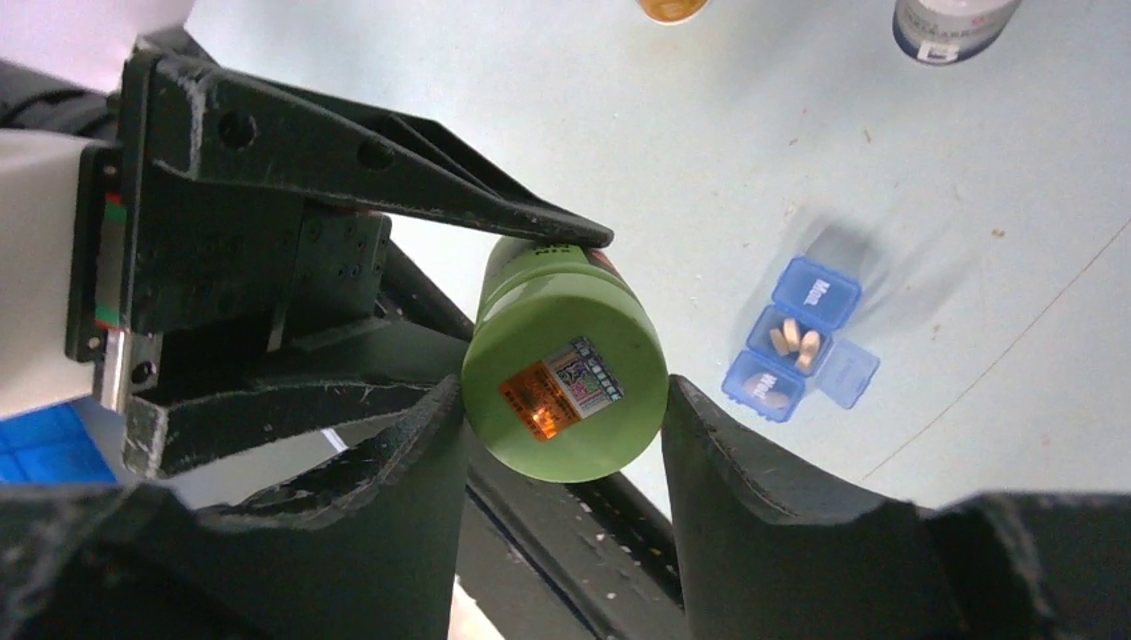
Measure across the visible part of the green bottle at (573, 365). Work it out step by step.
Physical size: about 4.7 cm
Endpoints: (471, 342), (667, 388)
Size in pixels = sqrt((667 - 471)^2 + (388 - 342)^2) = 201 px
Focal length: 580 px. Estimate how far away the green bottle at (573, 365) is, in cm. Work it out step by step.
Depth = focal length * physical size / size in pixels = 580 * 4.7 / 201 = 13.6 cm
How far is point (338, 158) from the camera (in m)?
0.136
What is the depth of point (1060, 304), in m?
0.276
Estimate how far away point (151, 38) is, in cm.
55.7
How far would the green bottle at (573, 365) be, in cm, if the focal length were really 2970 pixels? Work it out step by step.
Depth = focal length * physical size / size in pixels = 2970 * 4.7 / 201 = 69.4 cm
